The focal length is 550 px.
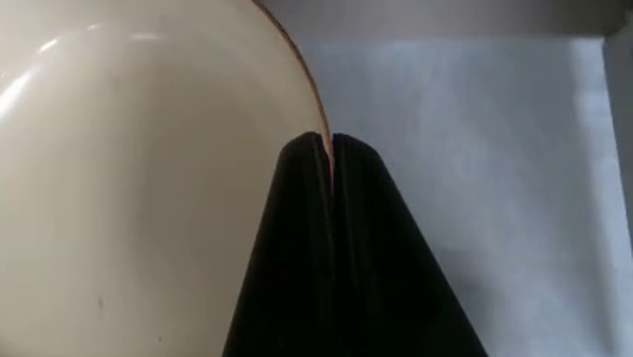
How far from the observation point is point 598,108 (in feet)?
2.273

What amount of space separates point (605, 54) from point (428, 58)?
213 millimetres

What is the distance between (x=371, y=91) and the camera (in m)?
0.745

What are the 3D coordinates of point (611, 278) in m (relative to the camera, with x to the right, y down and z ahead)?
(0.366, 0.124, 0.699)

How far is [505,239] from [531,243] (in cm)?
3.1

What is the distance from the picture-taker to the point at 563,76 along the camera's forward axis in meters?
0.697

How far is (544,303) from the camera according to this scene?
71.8 centimetres

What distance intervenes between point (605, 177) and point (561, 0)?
0.238m

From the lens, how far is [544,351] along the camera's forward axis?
2.365 feet

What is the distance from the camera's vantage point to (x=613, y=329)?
70.0 centimetres

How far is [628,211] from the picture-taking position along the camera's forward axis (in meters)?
0.574

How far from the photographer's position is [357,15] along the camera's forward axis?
2.110ft

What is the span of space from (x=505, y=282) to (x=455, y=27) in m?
0.335

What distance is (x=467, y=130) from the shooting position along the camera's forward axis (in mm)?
726

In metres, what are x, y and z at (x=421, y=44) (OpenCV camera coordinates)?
(0.138, -0.176, 0.726)

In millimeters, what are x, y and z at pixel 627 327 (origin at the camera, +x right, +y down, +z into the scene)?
(382, 184, 695)

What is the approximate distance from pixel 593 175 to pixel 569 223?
6.5 centimetres
